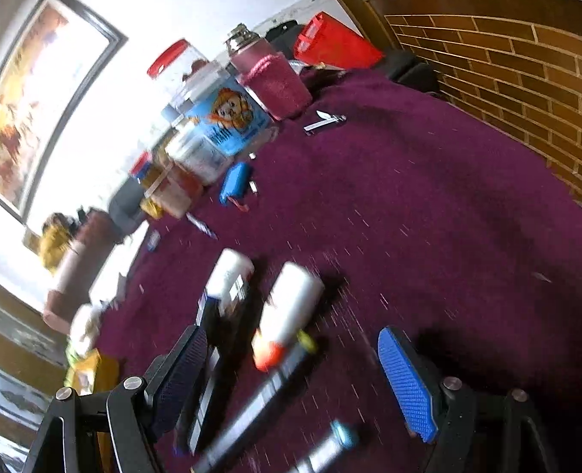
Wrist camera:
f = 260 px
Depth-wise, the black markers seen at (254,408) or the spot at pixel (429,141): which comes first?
black markers seen at (254,408)
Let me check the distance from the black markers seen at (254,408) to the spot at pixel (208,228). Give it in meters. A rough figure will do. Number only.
0.26
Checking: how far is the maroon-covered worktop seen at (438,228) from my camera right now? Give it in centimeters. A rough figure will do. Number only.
15
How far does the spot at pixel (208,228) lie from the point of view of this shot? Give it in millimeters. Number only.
352
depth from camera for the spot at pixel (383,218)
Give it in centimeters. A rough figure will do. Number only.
18
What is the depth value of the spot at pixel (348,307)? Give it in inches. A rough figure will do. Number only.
6
